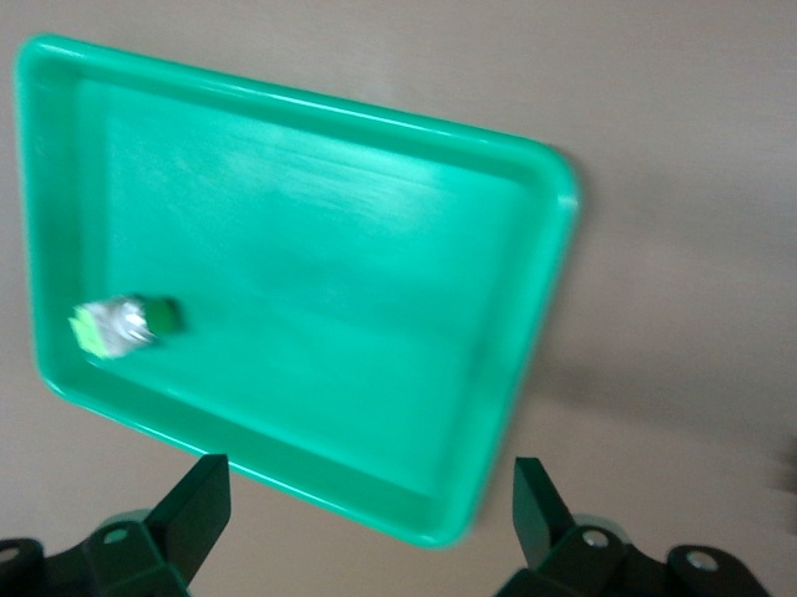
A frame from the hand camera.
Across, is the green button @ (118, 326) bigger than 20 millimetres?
Yes.
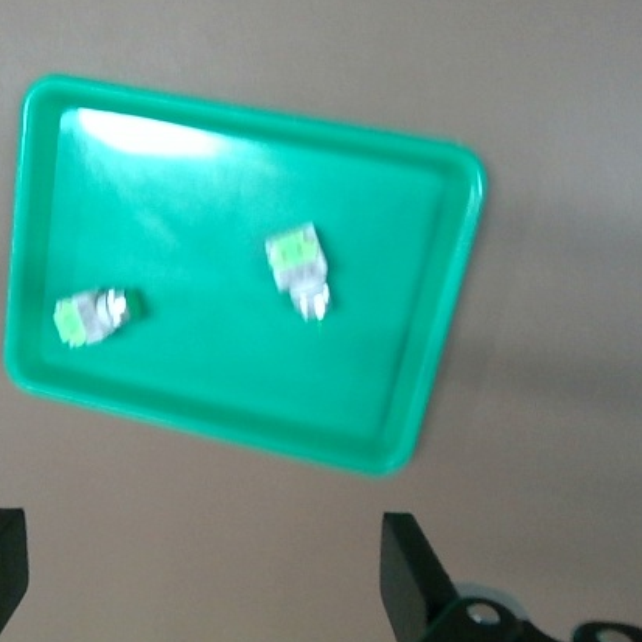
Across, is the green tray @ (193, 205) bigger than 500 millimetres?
No.
